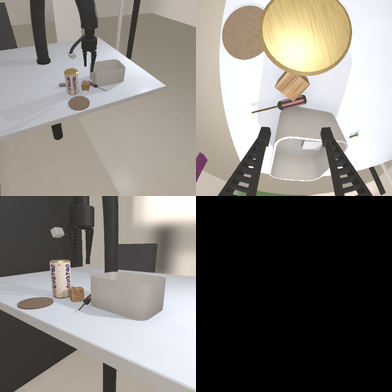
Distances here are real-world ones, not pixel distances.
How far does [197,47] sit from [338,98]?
1474 mm

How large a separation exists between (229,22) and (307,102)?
221mm

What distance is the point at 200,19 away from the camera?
676 millimetres

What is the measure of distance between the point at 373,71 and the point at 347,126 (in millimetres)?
148

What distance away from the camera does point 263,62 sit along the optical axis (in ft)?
0.606

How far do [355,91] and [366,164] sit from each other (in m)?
0.452

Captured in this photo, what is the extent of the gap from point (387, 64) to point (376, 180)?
204.3 cm

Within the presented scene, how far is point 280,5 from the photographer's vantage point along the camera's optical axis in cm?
5.0

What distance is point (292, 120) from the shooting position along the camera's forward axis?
0.601 ft

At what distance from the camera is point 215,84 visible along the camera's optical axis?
104.2 centimetres

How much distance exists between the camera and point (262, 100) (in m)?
0.220

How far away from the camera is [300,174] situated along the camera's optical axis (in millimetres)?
254

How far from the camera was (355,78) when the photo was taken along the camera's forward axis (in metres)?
0.197

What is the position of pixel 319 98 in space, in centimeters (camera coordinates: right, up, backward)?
(5.1, -0.2, -21.8)

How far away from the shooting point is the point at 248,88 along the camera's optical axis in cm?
20.8

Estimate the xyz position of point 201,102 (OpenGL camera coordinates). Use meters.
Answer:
(-1.294, -0.106, -1.170)

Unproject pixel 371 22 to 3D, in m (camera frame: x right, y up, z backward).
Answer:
(0.154, 0.145, -0.141)
